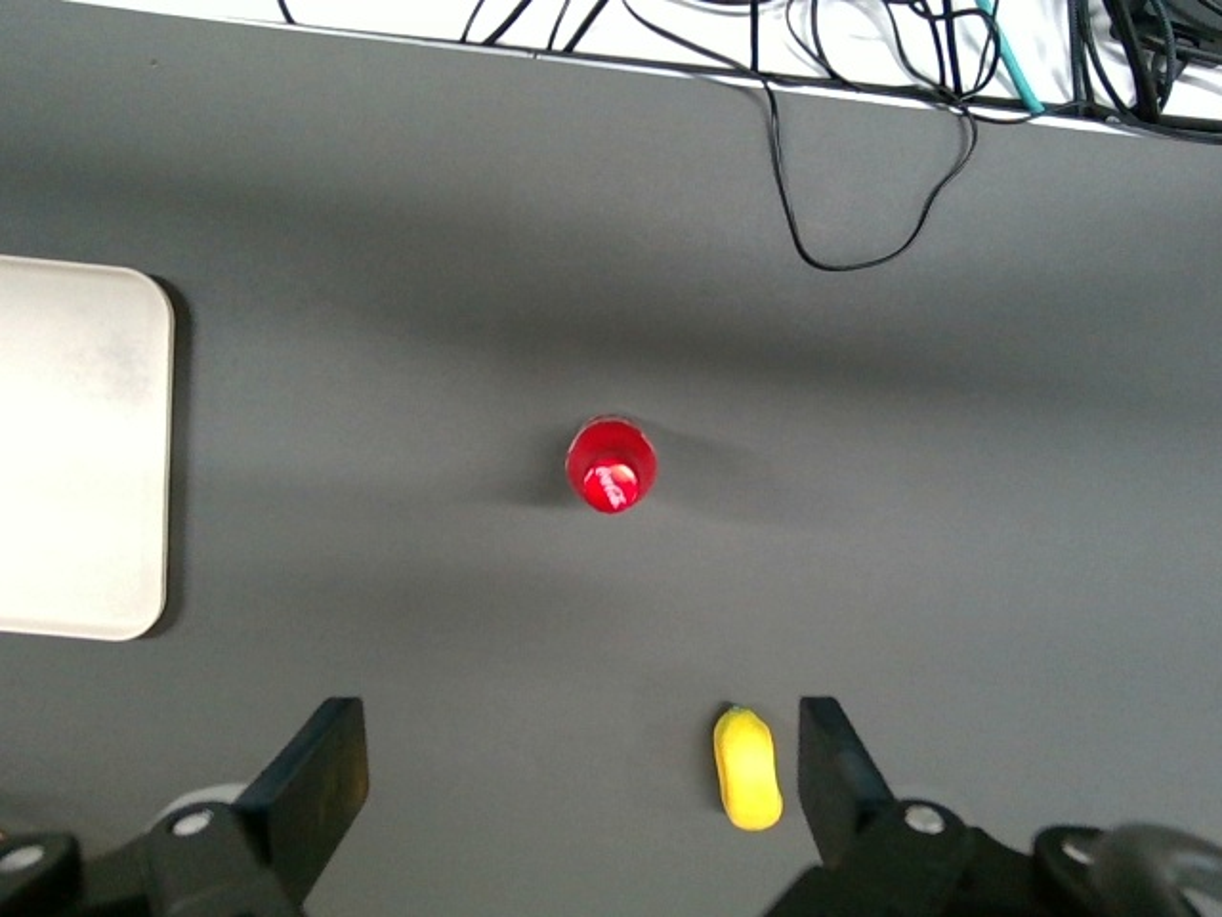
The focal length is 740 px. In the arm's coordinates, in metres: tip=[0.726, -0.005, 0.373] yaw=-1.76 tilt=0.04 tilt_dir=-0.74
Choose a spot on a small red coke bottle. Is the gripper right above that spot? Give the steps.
Small red coke bottle: at (613, 459)
Spot straight below the gripper: (597, 484)
Offset right in the image ≈ 0.010 m
Offset up in the image ≈ 0.033 m
Image right, in the arm's axes = (cos(yaw), sin(yaw)) = (cos(-1.76), sin(-1.76)) = (-0.188, -0.982)
Image up, in the arm's axes = (-sin(yaw), cos(yaw)) = (0.982, -0.188)
Move = offset right × image right + offset up × image up = 0.010 × (-0.188, -0.982) + 0.033 × (0.982, -0.188) = (0.031, -0.016) m
New position = tip + move = (0.726, -0.005) + (0.031, -0.016) = (0.757, -0.021) m
Length of the move = √(0.031² + (-0.016)²) = 0.035 m
Lined up (within 0.02 m)? 0.035 ≥ 0.02, so no
